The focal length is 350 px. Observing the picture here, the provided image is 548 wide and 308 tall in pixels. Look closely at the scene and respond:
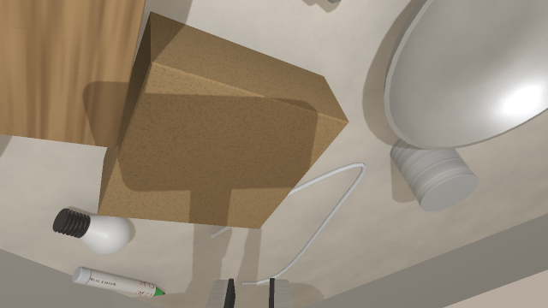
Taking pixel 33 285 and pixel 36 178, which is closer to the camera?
pixel 36 178

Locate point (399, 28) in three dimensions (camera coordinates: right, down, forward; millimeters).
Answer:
(73, -74, 208)

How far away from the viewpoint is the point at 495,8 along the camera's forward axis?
8.20 inches

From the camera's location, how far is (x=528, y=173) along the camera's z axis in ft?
1.265

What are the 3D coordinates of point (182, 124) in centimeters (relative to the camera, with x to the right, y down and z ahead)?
(-4.3, -1.4, 16.5)

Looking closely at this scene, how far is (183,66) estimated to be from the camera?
0.148m

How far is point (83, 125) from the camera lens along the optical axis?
12.6 cm

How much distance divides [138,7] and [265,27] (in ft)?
0.317

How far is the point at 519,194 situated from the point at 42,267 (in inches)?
71.81

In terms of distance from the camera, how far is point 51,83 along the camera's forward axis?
0.365ft

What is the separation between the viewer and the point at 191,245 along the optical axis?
332 millimetres

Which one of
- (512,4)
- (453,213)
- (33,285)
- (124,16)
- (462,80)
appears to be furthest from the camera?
(33,285)

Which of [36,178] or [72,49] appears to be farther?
[36,178]

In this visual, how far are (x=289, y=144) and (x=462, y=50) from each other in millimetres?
132

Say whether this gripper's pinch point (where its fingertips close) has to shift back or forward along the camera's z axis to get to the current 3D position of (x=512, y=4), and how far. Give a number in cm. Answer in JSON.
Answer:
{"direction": "forward", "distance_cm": 7.3}

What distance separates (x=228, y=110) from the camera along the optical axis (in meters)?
0.166

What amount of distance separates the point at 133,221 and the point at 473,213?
38.5 cm

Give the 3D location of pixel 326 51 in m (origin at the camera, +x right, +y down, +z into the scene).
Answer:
(0.031, -0.060, 0.208)

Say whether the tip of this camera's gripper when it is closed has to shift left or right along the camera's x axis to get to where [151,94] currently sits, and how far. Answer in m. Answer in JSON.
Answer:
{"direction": "left", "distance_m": 0.044}

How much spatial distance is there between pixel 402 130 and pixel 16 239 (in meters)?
0.290

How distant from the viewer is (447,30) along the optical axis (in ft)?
0.696

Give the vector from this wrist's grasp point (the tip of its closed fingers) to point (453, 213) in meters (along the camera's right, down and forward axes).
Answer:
(0.219, 0.019, 0.281)

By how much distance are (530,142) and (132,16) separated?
0.372 metres

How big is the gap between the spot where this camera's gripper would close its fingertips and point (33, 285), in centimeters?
199.4

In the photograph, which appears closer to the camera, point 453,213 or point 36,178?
point 36,178

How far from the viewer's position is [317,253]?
41.1cm

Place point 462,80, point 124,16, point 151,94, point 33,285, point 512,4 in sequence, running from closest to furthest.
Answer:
point 124,16, point 151,94, point 512,4, point 462,80, point 33,285
